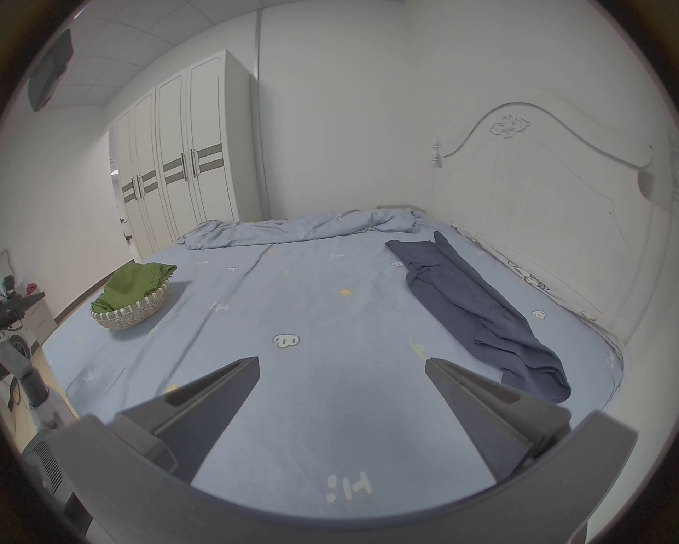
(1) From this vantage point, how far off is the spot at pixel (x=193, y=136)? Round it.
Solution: 40 inches
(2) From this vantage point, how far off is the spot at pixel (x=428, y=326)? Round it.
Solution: 13 inches
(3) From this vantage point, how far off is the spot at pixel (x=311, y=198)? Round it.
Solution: 69 inches
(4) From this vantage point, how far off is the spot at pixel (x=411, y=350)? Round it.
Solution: 11 inches
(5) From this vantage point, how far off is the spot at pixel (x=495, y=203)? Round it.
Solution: 25 inches
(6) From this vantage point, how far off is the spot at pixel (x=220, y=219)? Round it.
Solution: 53 inches
